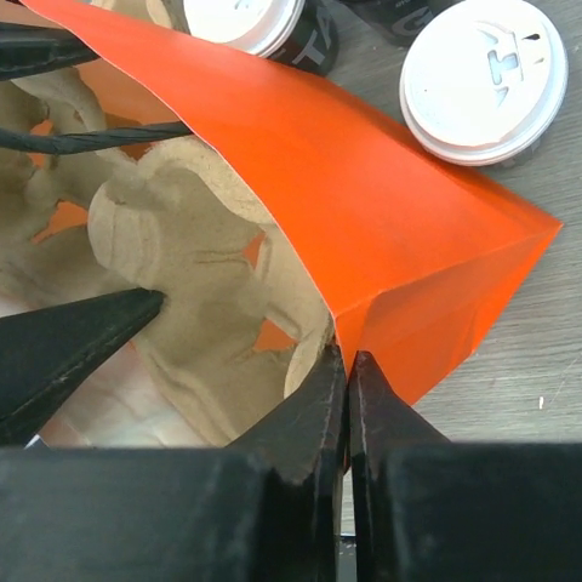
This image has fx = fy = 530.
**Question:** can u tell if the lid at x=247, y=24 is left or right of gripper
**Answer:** left

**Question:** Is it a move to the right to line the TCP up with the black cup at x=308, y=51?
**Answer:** no

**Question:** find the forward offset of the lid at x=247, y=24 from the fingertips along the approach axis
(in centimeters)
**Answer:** 26.3 centimeters

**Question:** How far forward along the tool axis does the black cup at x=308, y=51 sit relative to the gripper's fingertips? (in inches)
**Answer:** 11.6 inches

